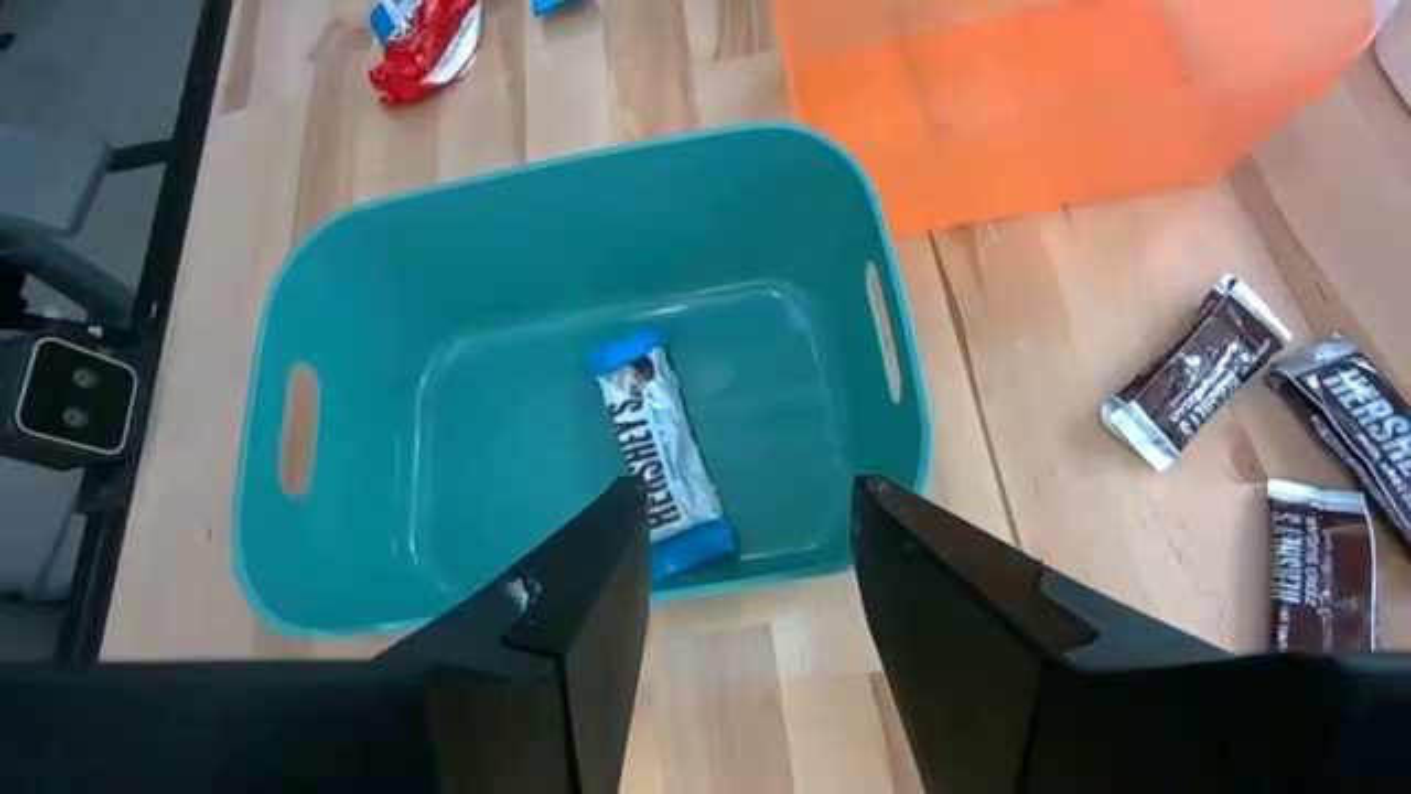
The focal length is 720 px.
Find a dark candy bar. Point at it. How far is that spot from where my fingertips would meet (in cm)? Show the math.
Where the fingertips would meet: pixel (772, 513), depth ≈ 10.9 cm
Dark candy bar: pixel (1182, 387), depth ≈ 24.4 cm
Forward = object depth − fingertip depth = 24.4 − 10.9 = 13.5 cm
Right of the fingertips ≈ 15.4 cm
Down from the fingertips ≈ -2.0 cm
Distance = √(forward² + right² + down²) = √(13.5² + 15.4² + (-2.0)²) = 20.6 cm
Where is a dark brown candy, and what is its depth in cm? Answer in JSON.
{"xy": [1326, 548], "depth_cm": 22.1}
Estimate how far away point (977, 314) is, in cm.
28.0
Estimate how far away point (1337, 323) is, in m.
0.255
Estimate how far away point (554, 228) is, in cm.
26.2
